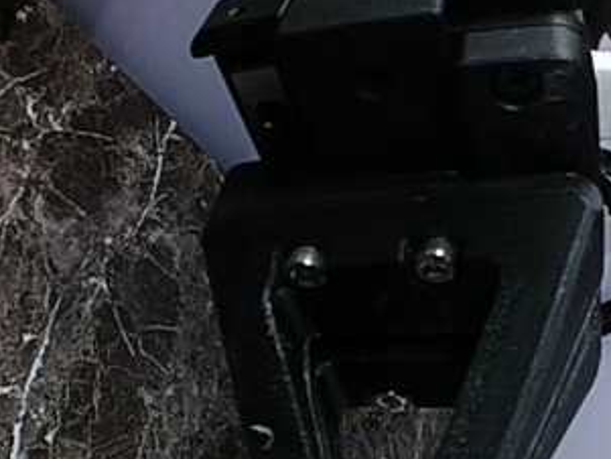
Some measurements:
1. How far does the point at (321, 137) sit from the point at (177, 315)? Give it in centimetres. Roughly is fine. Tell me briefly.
A string stretched from the point at (177, 315) to the point at (321, 137) would measure 49 cm.
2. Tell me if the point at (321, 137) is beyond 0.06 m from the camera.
Yes
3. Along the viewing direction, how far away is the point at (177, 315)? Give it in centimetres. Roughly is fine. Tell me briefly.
The point at (177, 315) sits 58 cm from the camera.
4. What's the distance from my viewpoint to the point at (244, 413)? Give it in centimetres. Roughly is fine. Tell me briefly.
The point at (244, 413) is at a depth of 10 cm.
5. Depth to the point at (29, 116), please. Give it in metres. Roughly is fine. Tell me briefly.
The depth of the point at (29, 116) is 0.55 m.
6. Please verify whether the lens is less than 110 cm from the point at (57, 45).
Yes
